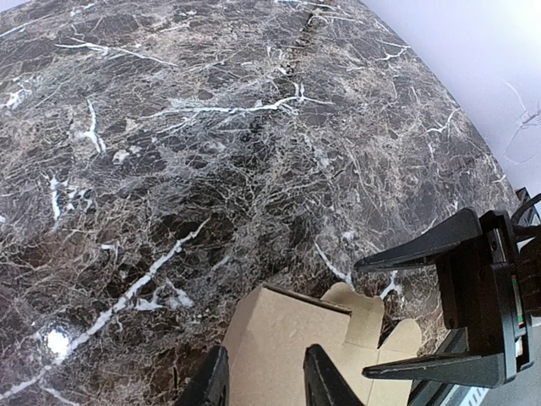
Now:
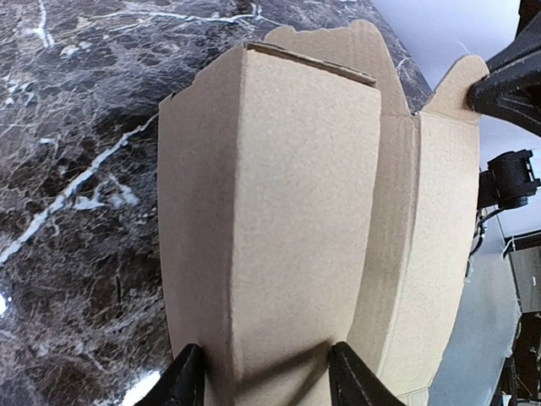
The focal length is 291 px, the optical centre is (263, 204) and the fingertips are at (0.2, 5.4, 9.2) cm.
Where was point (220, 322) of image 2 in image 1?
out of view
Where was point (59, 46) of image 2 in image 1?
[111, 151]
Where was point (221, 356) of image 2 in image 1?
out of view
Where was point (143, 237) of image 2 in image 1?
[197, 334]
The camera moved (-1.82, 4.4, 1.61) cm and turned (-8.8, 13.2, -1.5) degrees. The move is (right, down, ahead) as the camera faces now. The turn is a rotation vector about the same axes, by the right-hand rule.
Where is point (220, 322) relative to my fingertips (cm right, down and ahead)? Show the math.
In image 1: out of view, so can't triangulate
Estimated depth: about 7.3 cm
Right of the camera: about -1.2 cm
Down from the camera: about 3.2 cm
Offset = (right, down, depth) - fingertips = (-1.2, 3.2, 7.3) - (0.2, 5.4, 9.2) = (-1.4, -2.2, -1.9) cm
If I closed now, would that point be between the fingertips? no
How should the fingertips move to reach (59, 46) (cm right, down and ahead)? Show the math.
In image 1: (111, 151)
Lens distortion: too large to triangulate
Estimated depth: about 17.1 cm
Right of the camera: about -16.6 cm
Down from the camera: about -12.9 cm
Offset = (right, down, depth) - fingertips = (-16.6, -12.9, 17.1) - (0.2, 5.4, 9.2) = (-16.8, -18.3, 7.9) cm
If I closed now, would that point be between the fingertips? no
